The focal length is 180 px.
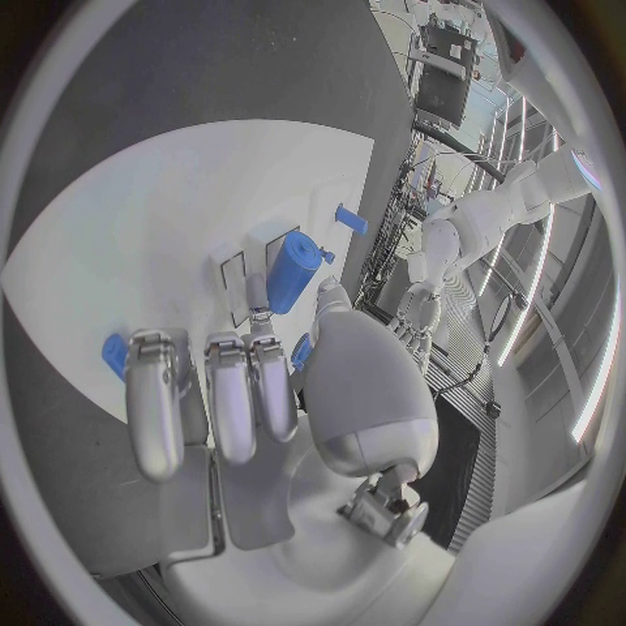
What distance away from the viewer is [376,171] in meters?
0.292

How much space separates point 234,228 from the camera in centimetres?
11.1

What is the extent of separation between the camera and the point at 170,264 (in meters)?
0.082

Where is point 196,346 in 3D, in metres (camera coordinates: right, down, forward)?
(-0.089, 0.022, 0.123)

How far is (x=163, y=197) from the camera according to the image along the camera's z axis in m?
0.064

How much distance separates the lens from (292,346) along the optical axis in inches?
12.90

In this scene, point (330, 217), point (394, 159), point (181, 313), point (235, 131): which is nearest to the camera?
point (235, 131)

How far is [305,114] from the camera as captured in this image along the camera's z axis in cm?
10.9

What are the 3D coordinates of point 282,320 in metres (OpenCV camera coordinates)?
(-0.034, 0.009, 0.237)

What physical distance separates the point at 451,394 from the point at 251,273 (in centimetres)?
156.4

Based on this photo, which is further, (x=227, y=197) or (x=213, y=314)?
(x=213, y=314)

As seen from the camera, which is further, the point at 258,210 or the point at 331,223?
the point at 331,223

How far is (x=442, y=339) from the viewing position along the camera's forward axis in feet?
2.026

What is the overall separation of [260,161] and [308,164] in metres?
0.057

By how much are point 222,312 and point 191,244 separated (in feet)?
0.183

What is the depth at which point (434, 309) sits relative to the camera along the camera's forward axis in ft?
0.975

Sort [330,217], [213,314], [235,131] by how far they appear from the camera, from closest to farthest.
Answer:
[235,131] → [213,314] → [330,217]

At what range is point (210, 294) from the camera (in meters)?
0.117

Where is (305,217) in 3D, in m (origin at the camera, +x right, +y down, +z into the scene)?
(-0.002, -0.078, 0.171)

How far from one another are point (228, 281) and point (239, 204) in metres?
0.043

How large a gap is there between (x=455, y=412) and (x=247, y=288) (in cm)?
161.6

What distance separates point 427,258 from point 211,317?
0.354 metres

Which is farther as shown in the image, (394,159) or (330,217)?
(394,159)
